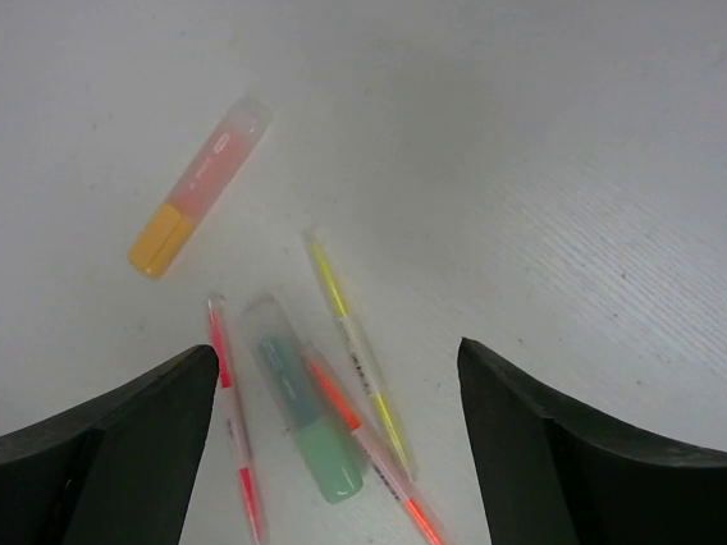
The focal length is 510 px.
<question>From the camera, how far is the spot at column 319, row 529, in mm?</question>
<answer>287 mm</answer>
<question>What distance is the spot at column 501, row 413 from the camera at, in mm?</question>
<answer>107 mm</answer>
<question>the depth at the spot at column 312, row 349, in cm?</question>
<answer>29.1 cm</answer>
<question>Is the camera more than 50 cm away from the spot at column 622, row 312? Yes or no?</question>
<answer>no</answer>
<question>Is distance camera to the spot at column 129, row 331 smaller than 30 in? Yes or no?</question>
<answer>yes</answer>
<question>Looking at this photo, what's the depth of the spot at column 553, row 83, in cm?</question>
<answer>27.7 cm</answer>
